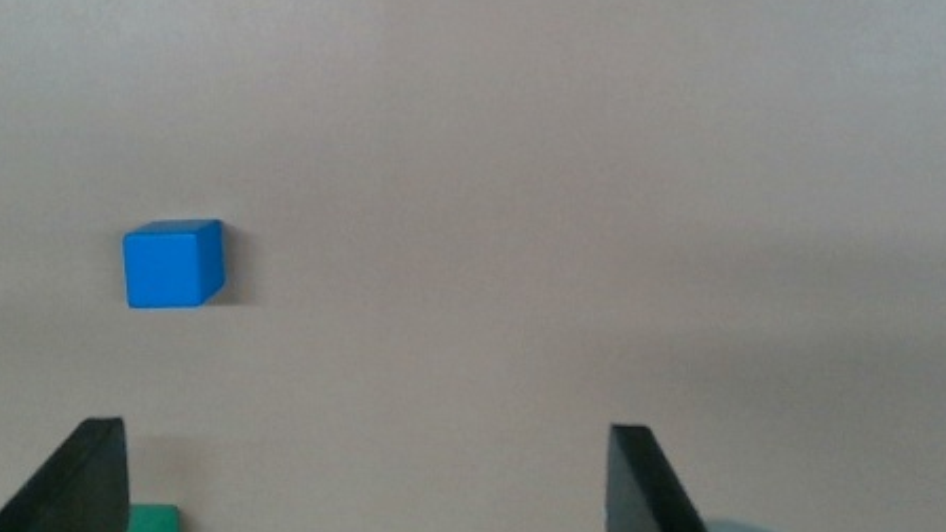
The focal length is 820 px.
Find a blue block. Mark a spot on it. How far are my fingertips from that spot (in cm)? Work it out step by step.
Where the fingertips would meet: at (376, 444), depth ≈ 16.4 cm
Blue block: at (174, 258), depth ≈ 51.6 cm
Forward = object depth − fingertip depth = 51.6 − 16.4 = 35.2 cm
Right of the fingertips ≈ -15.1 cm
Down from the fingertips ≈ 1.1 cm
Total distance = √(forward² + right² + down²) = √(35.2² + (-15.1)² + 1.1²) = 38.3 cm
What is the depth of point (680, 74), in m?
0.535
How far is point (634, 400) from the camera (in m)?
0.559
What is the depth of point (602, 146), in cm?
54.4
